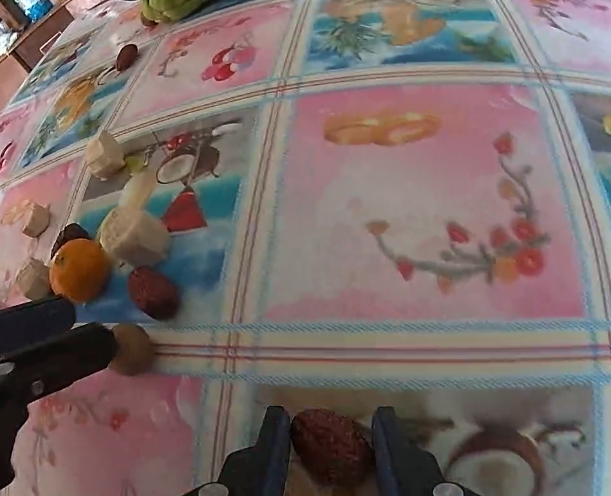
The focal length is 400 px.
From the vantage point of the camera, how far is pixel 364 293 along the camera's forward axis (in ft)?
0.47

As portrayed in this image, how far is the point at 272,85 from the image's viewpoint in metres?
0.22

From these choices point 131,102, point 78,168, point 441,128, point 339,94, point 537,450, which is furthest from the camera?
point 131,102

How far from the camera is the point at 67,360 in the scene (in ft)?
0.38

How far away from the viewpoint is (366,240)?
15.5 cm

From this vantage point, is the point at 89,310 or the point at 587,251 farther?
the point at 89,310

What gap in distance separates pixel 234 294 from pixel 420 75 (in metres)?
0.15

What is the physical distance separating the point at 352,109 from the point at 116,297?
15.0 cm

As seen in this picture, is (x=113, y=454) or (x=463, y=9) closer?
(x=113, y=454)

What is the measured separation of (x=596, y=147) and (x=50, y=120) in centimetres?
44.0

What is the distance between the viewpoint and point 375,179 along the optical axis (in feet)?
0.55

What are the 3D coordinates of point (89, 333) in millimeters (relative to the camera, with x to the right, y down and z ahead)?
(-79, 28, 127)

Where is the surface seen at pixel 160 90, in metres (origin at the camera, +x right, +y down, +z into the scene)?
(-0.107, -0.121, 0.267)

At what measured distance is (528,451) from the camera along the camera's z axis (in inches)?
3.94

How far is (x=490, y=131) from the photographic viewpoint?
0.17 metres

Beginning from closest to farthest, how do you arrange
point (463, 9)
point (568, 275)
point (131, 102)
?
point (568, 275), point (463, 9), point (131, 102)

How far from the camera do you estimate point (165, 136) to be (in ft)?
0.76

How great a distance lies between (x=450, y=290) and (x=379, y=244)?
0.108ft

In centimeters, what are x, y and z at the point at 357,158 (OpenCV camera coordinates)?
(2.3, -4.1, 17.7)

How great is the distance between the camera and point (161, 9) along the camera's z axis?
31.9 centimetres

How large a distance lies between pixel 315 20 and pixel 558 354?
26.0 cm

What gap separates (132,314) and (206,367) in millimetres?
52

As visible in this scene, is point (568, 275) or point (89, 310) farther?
point (89, 310)
